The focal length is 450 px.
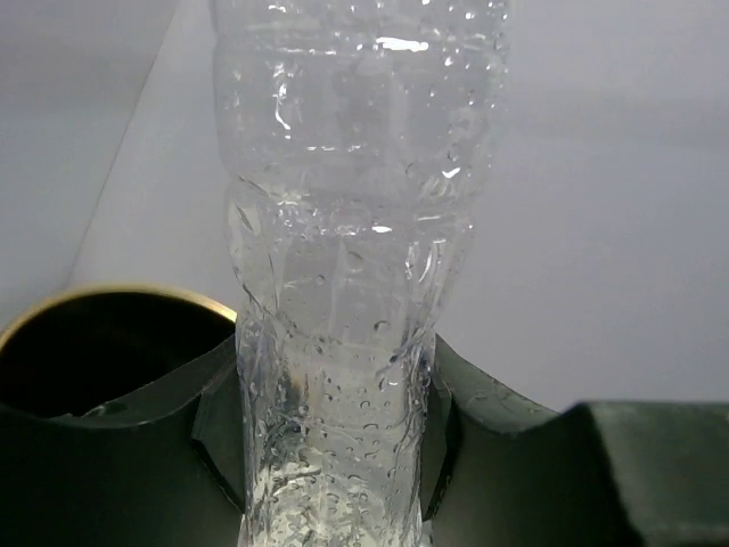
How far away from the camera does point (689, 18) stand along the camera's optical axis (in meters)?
0.446

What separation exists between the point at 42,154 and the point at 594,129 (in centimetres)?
60.4

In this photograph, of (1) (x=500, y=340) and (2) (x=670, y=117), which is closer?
(2) (x=670, y=117)

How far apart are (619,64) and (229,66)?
43.5 cm

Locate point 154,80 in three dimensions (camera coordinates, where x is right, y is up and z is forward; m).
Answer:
(-0.253, 0.248, 0.557)

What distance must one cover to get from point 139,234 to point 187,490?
0.634m

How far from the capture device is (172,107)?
565mm

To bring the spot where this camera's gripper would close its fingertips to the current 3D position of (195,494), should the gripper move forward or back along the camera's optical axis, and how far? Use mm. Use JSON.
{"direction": "back", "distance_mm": 76}

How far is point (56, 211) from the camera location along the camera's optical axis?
0.556 meters

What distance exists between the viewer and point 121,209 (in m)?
0.621

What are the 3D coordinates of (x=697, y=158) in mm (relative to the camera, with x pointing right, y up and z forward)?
(374, 130, 484)

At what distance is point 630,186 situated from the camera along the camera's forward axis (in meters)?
0.504

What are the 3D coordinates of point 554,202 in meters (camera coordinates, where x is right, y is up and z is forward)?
(0.236, 0.090, 0.530)

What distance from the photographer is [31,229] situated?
0.531m

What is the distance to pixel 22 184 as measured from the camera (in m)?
0.475

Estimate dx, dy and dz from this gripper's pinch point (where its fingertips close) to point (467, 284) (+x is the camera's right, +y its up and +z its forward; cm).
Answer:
(14.9, 0.8, 42.8)

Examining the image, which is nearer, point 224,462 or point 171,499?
point 171,499

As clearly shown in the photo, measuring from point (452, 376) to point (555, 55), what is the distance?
50.6 centimetres

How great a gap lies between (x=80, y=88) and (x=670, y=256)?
2.245 feet

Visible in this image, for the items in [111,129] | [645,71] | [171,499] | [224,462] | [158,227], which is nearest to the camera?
[171,499]

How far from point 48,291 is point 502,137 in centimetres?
65.5

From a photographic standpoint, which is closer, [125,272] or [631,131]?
[631,131]

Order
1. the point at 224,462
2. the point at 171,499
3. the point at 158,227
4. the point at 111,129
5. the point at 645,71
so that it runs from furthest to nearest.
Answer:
the point at 158,227, the point at 111,129, the point at 645,71, the point at 224,462, the point at 171,499

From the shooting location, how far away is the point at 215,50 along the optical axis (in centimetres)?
53.3

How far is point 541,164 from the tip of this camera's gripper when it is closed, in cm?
45.6

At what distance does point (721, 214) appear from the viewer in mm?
493

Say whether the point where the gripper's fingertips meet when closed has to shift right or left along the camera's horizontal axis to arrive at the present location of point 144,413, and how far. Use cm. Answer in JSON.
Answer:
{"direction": "left", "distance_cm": 2.8}
